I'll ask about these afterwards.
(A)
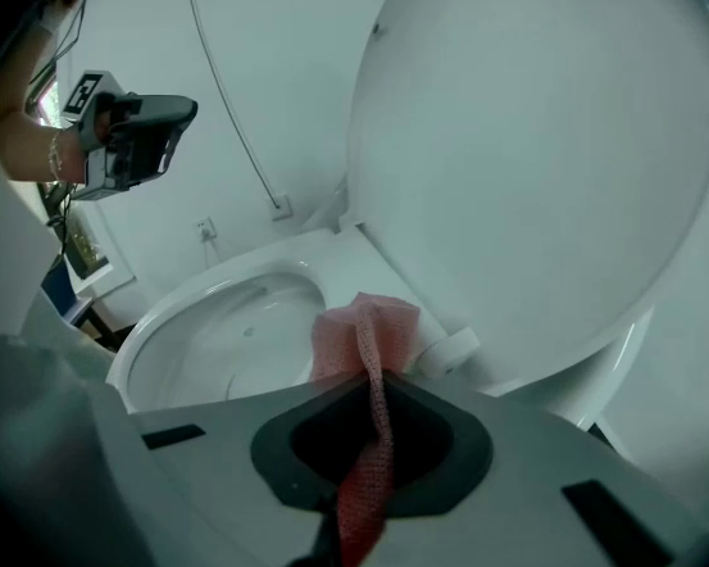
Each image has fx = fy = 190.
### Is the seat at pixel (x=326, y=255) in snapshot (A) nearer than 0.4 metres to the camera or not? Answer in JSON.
{"answer": true}

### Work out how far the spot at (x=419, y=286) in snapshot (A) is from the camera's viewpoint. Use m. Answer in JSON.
{"answer_m": 0.17}

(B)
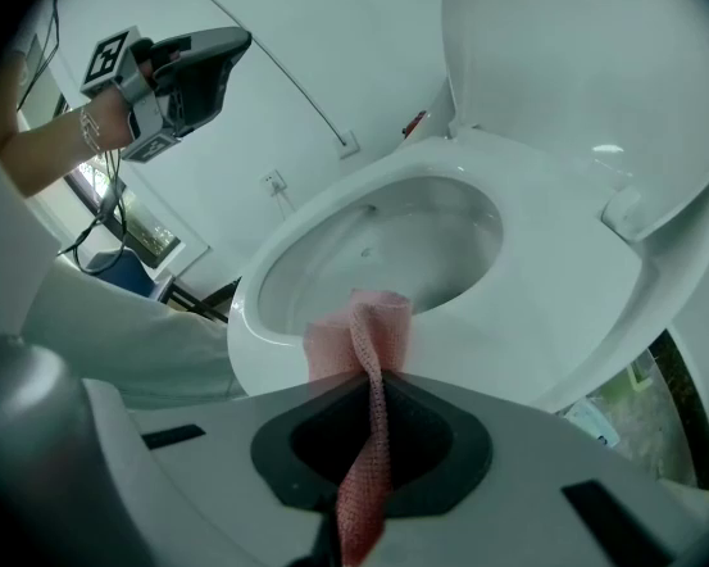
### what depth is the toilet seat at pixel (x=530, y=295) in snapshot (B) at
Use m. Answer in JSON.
{"answer_m": 0.09}

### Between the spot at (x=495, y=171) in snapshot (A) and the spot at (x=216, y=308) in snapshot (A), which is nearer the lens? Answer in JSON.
{"answer": "spot at (x=495, y=171) in snapshot (A)"}

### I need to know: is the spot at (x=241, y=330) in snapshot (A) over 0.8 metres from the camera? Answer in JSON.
{"answer": false}

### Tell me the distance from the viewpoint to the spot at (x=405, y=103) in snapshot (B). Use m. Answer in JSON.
{"answer_m": 0.56}

